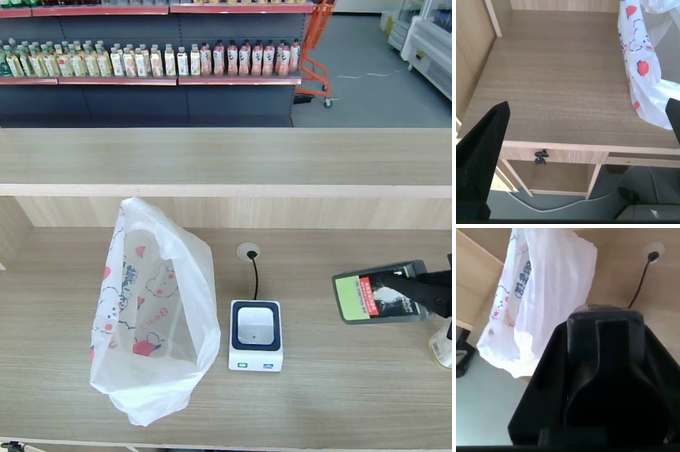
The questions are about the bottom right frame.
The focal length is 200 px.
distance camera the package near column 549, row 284 Roughly 38.8 centimeters from the viewpoint.
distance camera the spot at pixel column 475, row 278 Roughly 77.4 centimeters from the viewpoint.
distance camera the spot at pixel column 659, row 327 Roughly 38.7 centimeters from the viewpoint.
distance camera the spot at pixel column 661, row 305 Roughly 40.0 centimeters from the viewpoint.
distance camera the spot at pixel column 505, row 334 Roughly 49.1 centimeters from the viewpoint.
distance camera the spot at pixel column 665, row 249 Roughly 44.1 centimeters from the viewpoint.
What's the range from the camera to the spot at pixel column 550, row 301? Approximately 38.3 centimeters.
